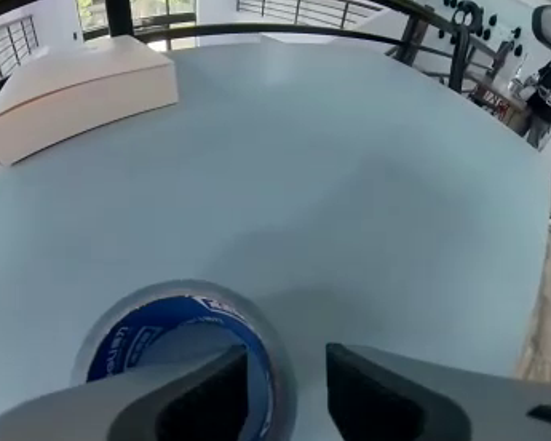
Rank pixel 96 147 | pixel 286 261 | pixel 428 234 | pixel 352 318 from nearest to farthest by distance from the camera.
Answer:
pixel 352 318, pixel 286 261, pixel 428 234, pixel 96 147

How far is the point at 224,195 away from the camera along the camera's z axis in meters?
0.197

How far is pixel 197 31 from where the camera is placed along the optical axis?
0.576 meters

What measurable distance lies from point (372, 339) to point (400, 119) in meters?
0.368

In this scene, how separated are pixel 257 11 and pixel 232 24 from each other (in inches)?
263.61

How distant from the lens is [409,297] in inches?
6.10

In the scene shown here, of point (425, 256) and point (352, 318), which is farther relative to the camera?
point (425, 256)

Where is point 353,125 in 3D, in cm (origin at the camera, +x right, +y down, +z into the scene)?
(10.8, -13.3, 31.4)

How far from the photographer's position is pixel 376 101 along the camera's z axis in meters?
0.397

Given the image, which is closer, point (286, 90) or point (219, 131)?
point (219, 131)

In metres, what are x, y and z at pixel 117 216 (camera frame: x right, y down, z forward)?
(-0.125, -0.004, 0.172)

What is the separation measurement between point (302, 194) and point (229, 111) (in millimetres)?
169

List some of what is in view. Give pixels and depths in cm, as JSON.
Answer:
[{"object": "light blue table", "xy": [331, 176], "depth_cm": 23.1}]

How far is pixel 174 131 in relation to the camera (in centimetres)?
25.3

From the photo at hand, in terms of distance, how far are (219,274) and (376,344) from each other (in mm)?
110

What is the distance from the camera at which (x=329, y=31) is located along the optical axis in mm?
813

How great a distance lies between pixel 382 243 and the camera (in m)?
0.185

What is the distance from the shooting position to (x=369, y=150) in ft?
0.900
